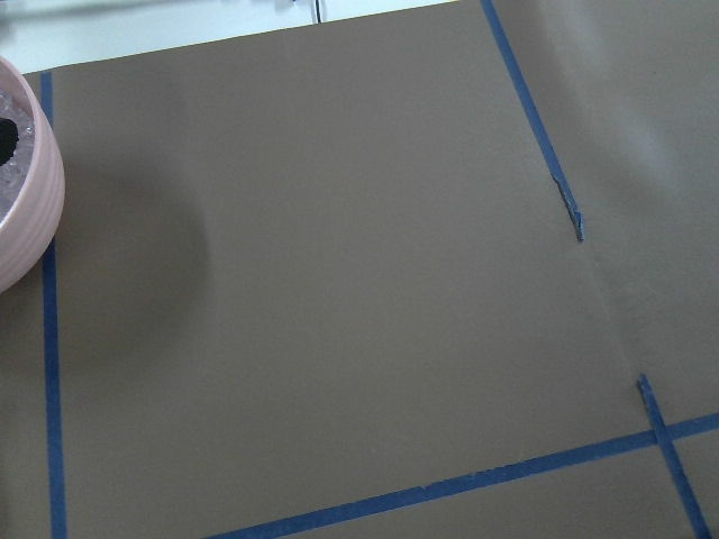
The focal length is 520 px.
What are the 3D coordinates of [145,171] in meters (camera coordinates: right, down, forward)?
(-0.172, -0.081, 0.419)

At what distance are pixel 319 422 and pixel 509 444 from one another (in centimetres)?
12.8

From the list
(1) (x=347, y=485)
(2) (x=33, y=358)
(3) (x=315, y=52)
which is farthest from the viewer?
(3) (x=315, y=52)

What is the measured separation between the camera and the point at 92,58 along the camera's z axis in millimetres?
498

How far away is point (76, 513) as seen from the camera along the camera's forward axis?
334 millimetres

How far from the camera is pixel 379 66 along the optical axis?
0.454 metres

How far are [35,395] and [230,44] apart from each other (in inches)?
12.75

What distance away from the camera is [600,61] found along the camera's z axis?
0.458 m

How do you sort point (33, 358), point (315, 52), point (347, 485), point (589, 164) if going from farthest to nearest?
1. point (315, 52)
2. point (589, 164)
3. point (33, 358)
4. point (347, 485)

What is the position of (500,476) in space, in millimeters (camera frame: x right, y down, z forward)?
(92, 134, 343)

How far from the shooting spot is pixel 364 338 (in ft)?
1.226

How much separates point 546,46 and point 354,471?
0.390 metres

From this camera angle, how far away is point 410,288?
0.386 metres

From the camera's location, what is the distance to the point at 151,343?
372 millimetres

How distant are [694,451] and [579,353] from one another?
96 millimetres

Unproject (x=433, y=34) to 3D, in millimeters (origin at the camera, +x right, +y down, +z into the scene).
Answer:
(65, -213, 467)

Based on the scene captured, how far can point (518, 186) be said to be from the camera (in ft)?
1.363

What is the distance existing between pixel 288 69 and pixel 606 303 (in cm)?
32.2

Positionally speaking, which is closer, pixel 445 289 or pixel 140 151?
pixel 445 289

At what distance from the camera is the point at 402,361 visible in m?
0.368

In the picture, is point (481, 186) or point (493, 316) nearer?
point (493, 316)

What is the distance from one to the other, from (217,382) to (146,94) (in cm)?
25.5

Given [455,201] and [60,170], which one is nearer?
[60,170]
